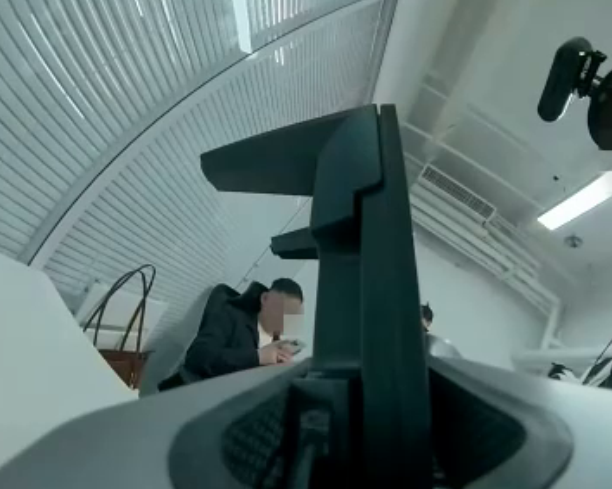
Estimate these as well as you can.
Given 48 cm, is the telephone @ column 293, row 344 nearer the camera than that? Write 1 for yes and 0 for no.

0

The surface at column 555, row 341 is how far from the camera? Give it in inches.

78.1 in.

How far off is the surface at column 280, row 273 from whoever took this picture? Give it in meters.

2.092 m.

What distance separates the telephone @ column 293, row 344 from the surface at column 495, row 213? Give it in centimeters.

230.0 cm.

